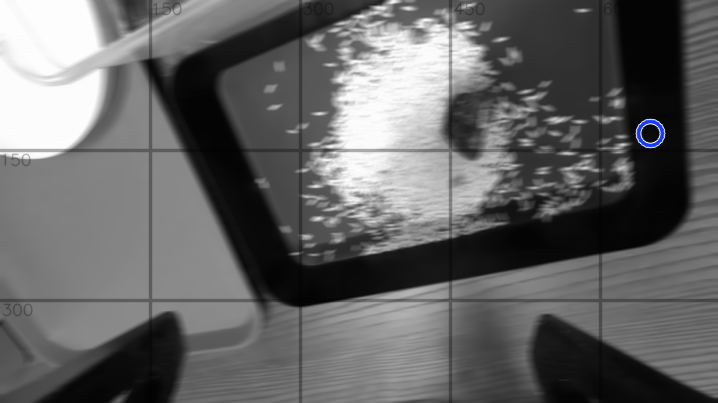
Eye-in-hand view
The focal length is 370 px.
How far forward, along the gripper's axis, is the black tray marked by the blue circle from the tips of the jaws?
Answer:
Looks like 0.140 m.
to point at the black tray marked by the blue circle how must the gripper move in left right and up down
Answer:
0.174 m to the right and 0.018 m up, then it's aligned.
